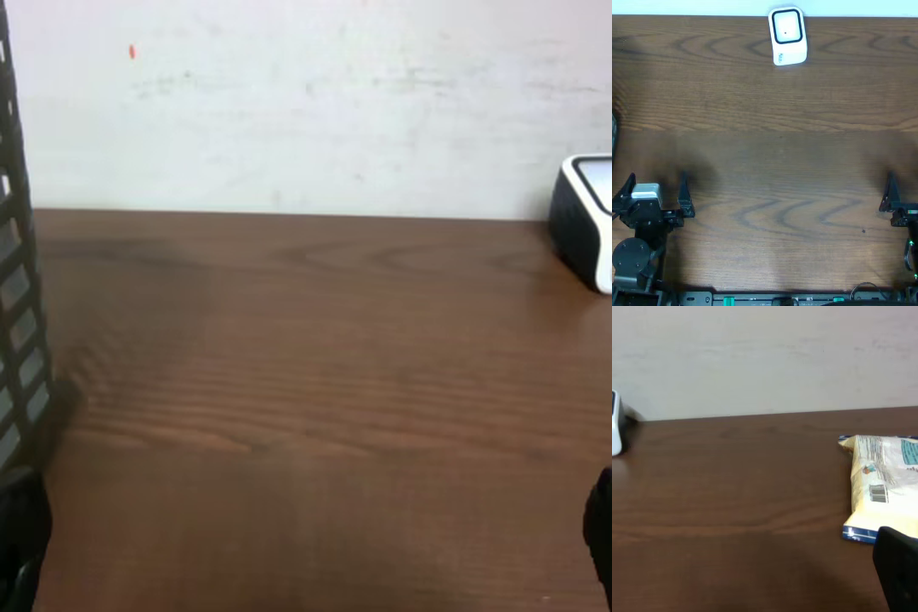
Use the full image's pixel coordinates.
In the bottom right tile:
1. Find the left/right offset of the bag at (x=908, y=483) relative to the tips of the gripper.
20.9 cm to the right.
2. How far away along the pointing direction is the bag at (x=908, y=483) from the gripper fingertips?
Roughly 20.9 cm.
